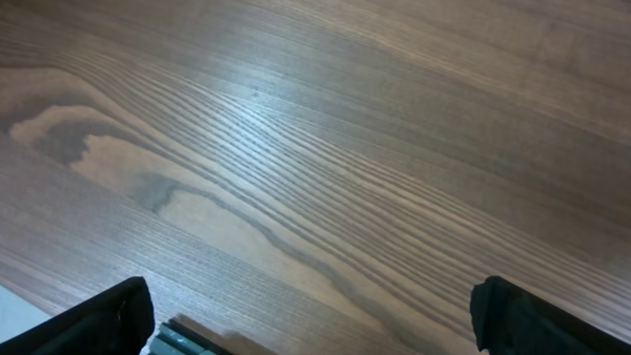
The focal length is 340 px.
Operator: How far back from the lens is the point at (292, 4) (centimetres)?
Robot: 40.0
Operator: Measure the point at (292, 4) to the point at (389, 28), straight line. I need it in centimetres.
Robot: 11.8
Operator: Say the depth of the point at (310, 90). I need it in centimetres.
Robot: 37.9
